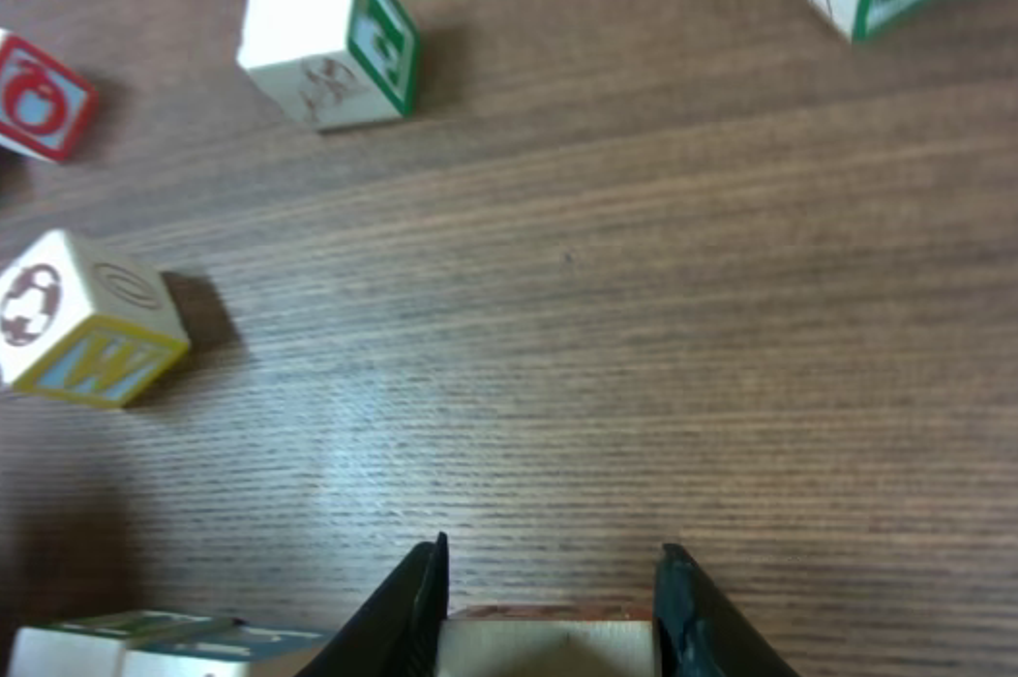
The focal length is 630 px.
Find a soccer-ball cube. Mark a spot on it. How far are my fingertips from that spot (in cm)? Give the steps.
Where the fingertips would meet: at (551, 574), depth: about 9.5 cm
Soccer-ball cube: at (84, 329), depth: about 14.8 cm
Forward = object depth - fingertip depth = 14.8 - 9.5 = 5.3 cm
Right of the fingertips: about -11.1 cm
Down from the fingertips: about -3.8 cm
Straight-line distance = sqrt(forward^2 + right^2 + down^2) = sqrt(5.3^2 + (-11.1)^2 + (-3.8)^2) = 12.9 cm
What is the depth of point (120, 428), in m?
0.173
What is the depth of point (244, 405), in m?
0.162
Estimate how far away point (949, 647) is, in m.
0.107
